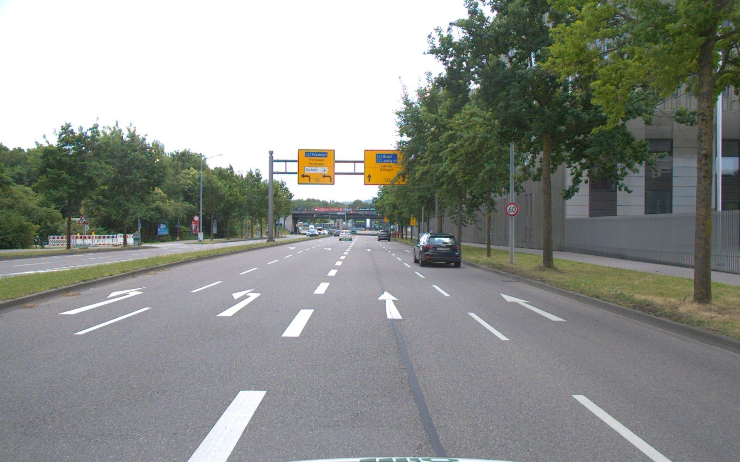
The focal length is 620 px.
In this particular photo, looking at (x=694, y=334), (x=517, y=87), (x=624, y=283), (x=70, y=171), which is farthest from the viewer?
(x=70, y=171)

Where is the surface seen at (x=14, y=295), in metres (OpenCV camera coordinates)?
(-6.63, 1.19, 11.40)

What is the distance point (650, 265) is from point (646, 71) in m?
13.2

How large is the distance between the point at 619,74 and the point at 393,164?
4090cm

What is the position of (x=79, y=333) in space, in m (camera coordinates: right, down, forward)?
(-4.15, 1.42, 8.70)

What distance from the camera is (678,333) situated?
31.7 feet

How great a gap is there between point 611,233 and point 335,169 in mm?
29348

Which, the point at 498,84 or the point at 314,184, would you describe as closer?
the point at 498,84

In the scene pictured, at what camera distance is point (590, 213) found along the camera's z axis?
40.8 m

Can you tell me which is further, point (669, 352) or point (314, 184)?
point (314, 184)

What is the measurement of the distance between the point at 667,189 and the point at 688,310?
32.9m

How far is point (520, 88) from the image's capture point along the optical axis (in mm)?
20749

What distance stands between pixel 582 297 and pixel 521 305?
2.30 metres

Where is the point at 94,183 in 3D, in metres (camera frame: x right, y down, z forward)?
(-18.95, -2.81, 41.87)

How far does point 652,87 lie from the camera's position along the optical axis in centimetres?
1322

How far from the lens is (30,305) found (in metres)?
11.0

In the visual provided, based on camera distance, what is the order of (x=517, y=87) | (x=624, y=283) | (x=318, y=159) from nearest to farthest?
(x=624, y=283)
(x=517, y=87)
(x=318, y=159)

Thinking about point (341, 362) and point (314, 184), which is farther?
point (314, 184)

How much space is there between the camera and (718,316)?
34.2ft

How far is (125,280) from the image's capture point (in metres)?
17.3

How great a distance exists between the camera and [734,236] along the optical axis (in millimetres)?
22297

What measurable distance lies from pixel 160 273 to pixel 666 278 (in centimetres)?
1579

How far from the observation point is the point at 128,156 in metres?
49.7
